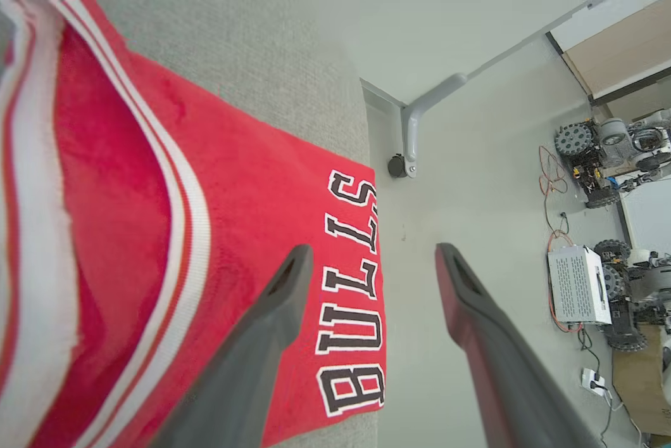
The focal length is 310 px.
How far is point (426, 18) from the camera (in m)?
0.591
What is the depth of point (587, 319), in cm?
129.3
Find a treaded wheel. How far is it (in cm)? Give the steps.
Pixel: (605, 197)
Opposite edges: (588, 199), (619, 194)
Size in pixels = √((619 − 588)² + (199 − 194)²) = 31 px
Actual size ≈ 22.2 cm
Depth = focal length × actual size / size in pixels = 310 × 22.2 / 31 = 222.0 cm
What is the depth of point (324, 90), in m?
0.245
